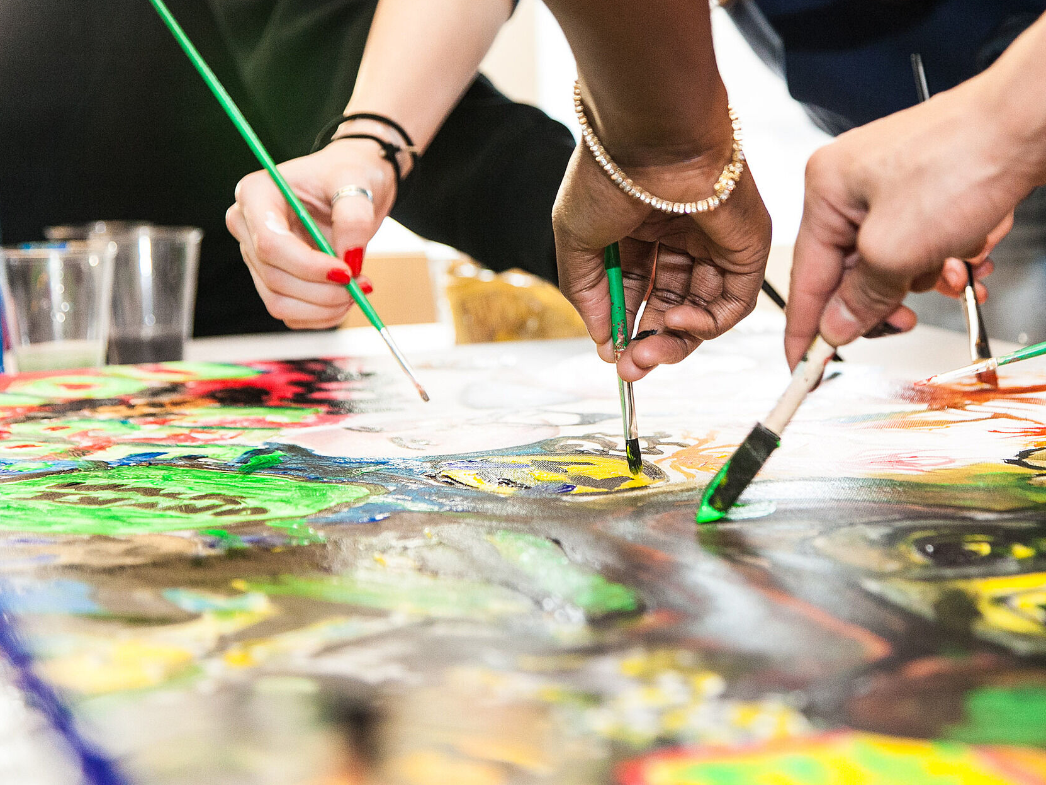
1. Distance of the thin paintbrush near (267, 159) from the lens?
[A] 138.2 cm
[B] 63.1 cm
[B] 63.1 cm
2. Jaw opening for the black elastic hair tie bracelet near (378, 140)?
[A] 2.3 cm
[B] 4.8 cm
[B] 4.8 cm
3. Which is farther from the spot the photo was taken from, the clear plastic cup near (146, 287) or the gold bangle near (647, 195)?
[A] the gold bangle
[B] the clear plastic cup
[B] the clear plastic cup
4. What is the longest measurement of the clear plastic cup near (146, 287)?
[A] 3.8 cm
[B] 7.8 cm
[B] 7.8 cm
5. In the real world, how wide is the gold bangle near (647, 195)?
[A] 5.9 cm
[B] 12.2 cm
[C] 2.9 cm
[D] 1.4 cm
[A] 5.9 cm
